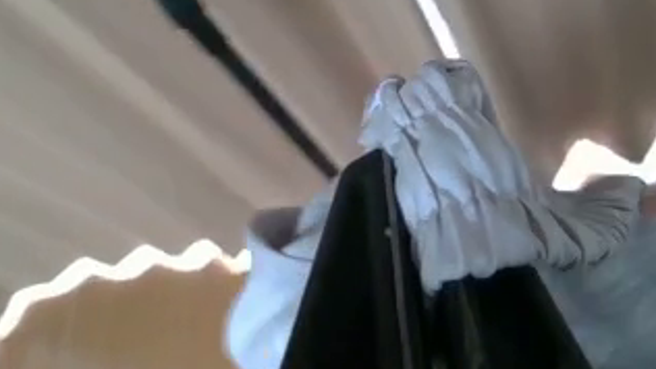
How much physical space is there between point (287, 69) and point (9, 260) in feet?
3.022

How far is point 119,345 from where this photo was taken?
5.266 feet

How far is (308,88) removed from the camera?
100.6cm

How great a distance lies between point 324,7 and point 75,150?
0.524 metres

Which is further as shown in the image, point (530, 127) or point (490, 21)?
point (530, 127)

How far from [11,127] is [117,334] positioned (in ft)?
2.281

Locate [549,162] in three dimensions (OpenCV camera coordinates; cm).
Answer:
(39.5, -4.1, 120.0)

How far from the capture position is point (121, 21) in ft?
2.893

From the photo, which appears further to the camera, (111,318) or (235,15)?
(111,318)

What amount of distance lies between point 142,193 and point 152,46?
42.6 centimetres

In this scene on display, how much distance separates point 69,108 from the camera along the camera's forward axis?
1053mm

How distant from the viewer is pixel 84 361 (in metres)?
1.637

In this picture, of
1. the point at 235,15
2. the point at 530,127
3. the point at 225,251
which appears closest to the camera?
the point at 235,15

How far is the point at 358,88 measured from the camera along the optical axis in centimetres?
101.0

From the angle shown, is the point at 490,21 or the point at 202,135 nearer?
the point at 490,21

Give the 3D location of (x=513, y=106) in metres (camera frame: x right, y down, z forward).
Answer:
(0.287, -0.122, 1.043)

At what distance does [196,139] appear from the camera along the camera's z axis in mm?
1131

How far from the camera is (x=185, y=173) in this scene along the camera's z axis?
1233 mm

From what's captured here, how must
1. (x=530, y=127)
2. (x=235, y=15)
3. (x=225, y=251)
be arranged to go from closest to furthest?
1. (x=235, y=15)
2. (x=530, y=127)
3. (x=225, y=251)

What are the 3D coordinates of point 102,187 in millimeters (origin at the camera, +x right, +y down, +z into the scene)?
(-413, 4, 1267)

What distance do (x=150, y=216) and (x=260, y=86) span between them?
0.735 m

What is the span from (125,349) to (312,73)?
929 mm

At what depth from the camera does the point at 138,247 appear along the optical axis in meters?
1.501
